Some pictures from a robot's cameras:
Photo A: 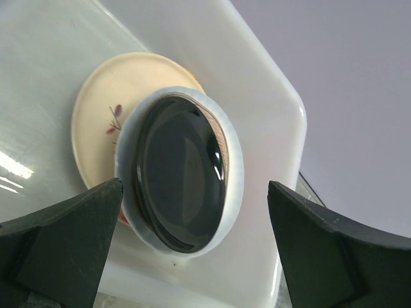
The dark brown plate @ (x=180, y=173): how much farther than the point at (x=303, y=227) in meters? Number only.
0.151
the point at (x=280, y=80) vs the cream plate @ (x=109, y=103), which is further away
point at (x=280, y=80)
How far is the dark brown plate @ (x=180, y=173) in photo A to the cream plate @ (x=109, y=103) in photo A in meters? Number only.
0.108
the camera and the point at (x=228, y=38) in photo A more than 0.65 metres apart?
Nope.
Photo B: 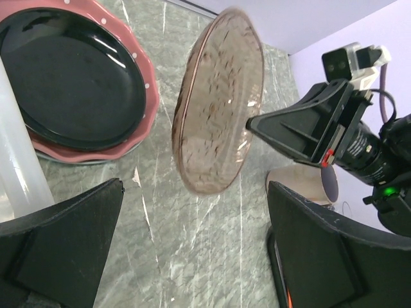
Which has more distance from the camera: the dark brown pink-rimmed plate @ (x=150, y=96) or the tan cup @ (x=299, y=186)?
tan cup
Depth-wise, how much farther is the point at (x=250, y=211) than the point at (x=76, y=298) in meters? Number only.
0.373
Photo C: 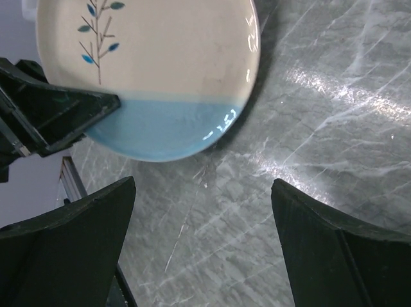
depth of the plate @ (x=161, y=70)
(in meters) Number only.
0.234
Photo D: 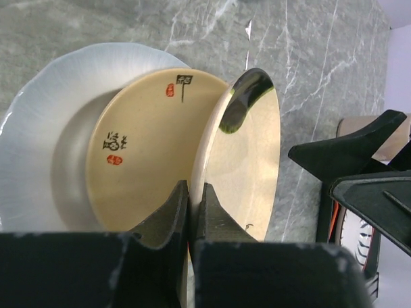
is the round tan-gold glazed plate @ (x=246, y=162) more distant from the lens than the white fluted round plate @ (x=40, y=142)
Yep.
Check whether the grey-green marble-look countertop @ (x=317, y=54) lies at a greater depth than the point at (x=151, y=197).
Yep.
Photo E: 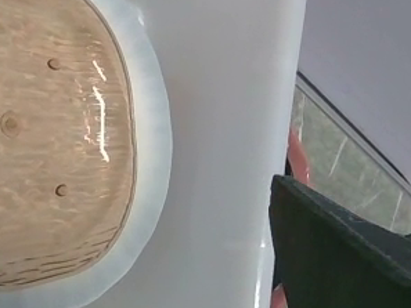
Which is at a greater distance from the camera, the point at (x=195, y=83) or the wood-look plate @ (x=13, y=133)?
point at (x=195, y=83)
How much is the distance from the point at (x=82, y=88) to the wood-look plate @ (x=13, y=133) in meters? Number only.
0.050
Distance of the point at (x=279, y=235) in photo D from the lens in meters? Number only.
0.383
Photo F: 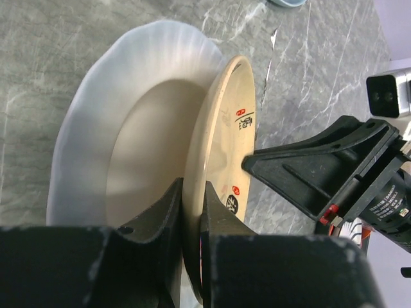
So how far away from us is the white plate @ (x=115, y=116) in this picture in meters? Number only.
0.145
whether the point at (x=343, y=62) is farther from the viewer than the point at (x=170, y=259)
Yep.
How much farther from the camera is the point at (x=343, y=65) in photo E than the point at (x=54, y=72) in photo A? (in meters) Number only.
0.293
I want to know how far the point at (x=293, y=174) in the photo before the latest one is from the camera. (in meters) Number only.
0.507
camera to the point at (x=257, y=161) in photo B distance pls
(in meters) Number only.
0.524
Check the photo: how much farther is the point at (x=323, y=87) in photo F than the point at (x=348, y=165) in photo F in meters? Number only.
0.200
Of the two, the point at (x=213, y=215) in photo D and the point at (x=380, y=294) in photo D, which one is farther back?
point at (x=380, y=294) in photo D
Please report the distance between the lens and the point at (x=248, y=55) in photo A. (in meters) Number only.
0.327
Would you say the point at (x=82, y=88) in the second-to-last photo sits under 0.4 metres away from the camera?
Yep.
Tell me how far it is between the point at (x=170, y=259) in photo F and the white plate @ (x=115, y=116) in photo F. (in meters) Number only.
0.091
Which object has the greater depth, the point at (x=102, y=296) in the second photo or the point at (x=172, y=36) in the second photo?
point at (x=172, y=36) in the second photo
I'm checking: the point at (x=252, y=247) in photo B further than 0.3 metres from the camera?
Yep.
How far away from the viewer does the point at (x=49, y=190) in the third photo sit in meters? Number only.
0.755
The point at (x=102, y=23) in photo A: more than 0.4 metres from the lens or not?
Nope.
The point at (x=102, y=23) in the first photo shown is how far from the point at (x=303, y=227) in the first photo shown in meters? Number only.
0.333
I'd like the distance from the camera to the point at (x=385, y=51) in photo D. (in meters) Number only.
0.718
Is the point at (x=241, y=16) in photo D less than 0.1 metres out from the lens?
Nope.
